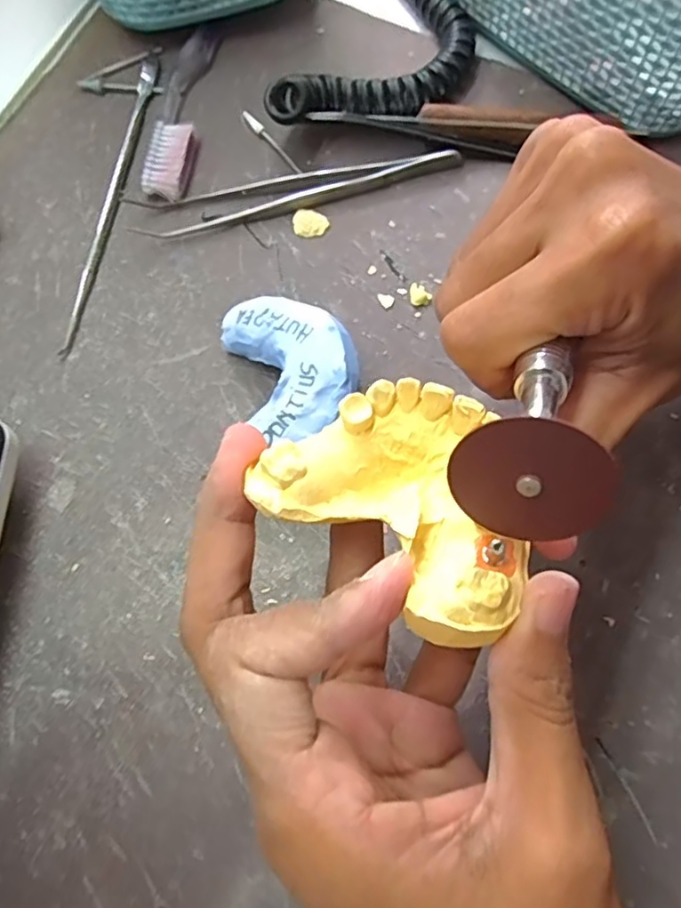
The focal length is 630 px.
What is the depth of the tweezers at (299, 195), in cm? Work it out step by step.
Opposite edges: (135, 231), (462, 158)
Actual size across the line of sight ≈ 14.8 cm
Size in pixels = √((462 − 135)² + (231 − 158)²) = 335 px
Distance from the camera = focal length × actual size / size in pixels = 630 × 14.8 / 335 = 27.8 cm
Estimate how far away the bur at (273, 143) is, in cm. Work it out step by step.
Opposite edges: (241, 112), (299, 173)
Actual size across the line of sight ≈ 3.9 cm
Size in pixels = √((299 − 241)² + (173 − 112)²) = 84 px
Distance from the camera = focal length × actual size / size in pixels = 630 × 3.9 / 84 = 29.2 cm
